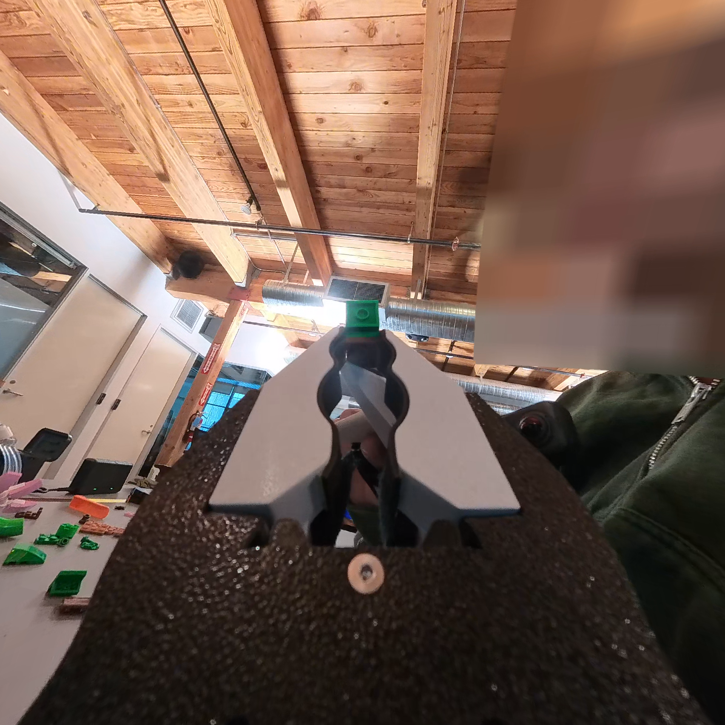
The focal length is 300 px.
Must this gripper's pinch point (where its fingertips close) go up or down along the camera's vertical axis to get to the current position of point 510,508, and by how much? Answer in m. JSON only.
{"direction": "down", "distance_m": 0.046}

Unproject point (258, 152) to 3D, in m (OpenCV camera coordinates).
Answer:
(-0.968, -1.960, 2.842)

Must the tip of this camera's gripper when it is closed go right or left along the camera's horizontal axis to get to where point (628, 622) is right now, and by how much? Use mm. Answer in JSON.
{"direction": "right", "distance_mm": 42}

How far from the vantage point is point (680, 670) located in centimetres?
13.1

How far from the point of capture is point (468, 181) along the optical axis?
2.639 m

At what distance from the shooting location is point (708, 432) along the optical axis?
0.564ft

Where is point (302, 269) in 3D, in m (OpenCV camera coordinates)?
(-0.848, -1.318, 4.308)

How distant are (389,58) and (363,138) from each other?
0.555 meters

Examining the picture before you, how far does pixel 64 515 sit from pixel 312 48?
9.484 feet

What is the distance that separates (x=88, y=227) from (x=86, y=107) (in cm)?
120.3

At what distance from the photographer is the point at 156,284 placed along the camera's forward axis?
14.593 ft

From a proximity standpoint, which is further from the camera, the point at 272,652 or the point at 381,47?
the point at 381,47

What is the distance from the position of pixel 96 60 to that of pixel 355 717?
3653mm

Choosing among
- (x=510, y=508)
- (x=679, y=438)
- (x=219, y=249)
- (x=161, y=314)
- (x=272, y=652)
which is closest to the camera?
(x=272, y=652)

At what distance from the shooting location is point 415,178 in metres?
2.731

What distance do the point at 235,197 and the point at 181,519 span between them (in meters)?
4.079

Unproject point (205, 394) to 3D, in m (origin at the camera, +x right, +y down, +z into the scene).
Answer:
(-2.016, 0.414, 3.898)

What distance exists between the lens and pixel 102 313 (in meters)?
3.829

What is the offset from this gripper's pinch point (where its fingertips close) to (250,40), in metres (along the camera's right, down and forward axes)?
(-0.708, -2.027, 1.778)

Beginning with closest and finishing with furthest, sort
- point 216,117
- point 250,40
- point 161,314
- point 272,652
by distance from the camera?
point 272,652, point 250,40, point 216,117, point 161,314

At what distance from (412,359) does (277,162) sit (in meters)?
2.977

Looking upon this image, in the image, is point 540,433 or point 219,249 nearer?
point 540,433

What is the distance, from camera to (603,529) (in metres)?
0.179

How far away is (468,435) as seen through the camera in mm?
80

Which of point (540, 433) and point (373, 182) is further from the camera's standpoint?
point (373, 182)

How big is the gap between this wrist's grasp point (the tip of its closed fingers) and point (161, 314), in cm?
545.7

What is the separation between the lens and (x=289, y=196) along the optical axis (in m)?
2.778
